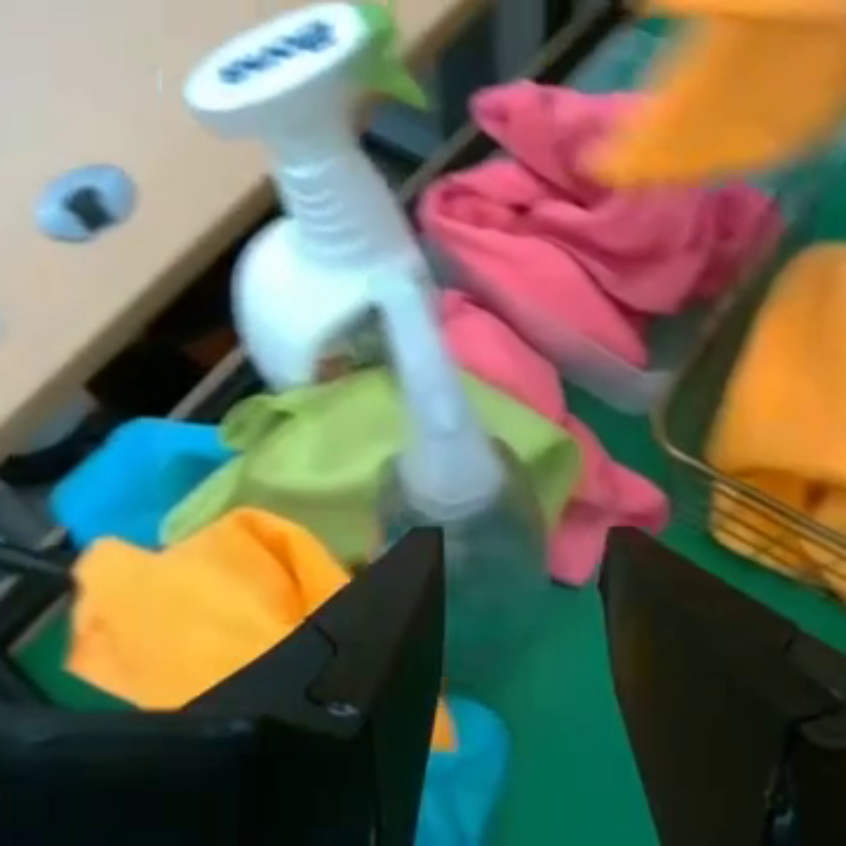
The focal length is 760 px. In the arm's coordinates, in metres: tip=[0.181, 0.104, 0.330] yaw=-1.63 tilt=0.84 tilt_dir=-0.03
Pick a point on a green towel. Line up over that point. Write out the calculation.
Green towel: at (318, 435)
Going straight down, the gripper lands at: (478, 760)
Offset right in the image ≈ -0.080 m
Offset up in the image ≈ 0.154 m
Image right, in the arm's axes = (cos(yaw), sin(yaw)) = (cos(-1.63), sin(-1.63)) = (-0.059, -0.998)
Image up, in the arm's axes = (-sin(yaw), cos(yaw)) = (0.998, -0.059)
Move = offset right × image right + offset up × image up = -0.080 × (-0.059, -0.998) + 0.154 × (0.998, -0.059) = (0.158, 0.071) m
New position = tip + move = (0.181, 0.104) + (0.158, 0.071) = (0.339, 0.175) m
Length of the move = √(0.158² + 0.071²) = 0.173 m
Lined up before the move (within 0.02 m)? 0.173 ≥ 0.02, so no
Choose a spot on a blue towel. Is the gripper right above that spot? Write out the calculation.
Blue towel: at (156, 459)
Going straight down, the gripper lands at: (478, 760)
Offset right in the image ≈ -0.184 m
Offset up in the image ≈ 0.161 m
Image right, in the arm's axes = (cos(yaw), sin(yaw)) = (cos(-1.63), sin(-1.63)) = (-0.059, -0.998)
Image up, in the arm's axes = (-sin(yaw), cos(yaw)) = (0.998, -0.059)
Move = offset right × image right + offset up × image up = -0.184 × (-0.059, -0.998) + 0.161 × (0.998, -0.059) = (0.172, 0.174) m
New position = tip + move = (0.181, 0.104) + (0.172, 0.174) = (0.353, 0.278) m
Length of the move = √(0.172² + 0.174²) = 0.245 m
Lined up (within 0.02 m)? 0.245 ≥ 0.02, so no
